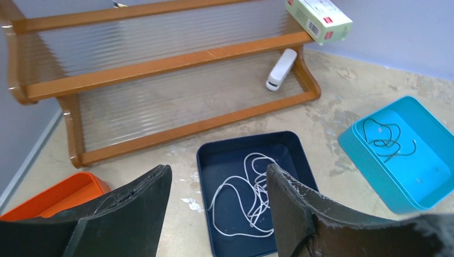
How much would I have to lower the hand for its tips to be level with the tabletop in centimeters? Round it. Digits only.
27
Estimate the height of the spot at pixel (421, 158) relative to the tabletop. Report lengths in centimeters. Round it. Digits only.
0
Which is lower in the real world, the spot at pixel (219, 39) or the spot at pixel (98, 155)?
spot at pixel (98, 155)
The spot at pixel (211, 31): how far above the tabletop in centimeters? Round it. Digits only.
15
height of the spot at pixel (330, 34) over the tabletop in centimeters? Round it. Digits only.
18
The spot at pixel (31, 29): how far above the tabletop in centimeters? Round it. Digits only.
16
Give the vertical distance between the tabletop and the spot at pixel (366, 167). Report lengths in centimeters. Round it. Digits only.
2
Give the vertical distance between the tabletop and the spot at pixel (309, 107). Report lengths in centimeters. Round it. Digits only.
0
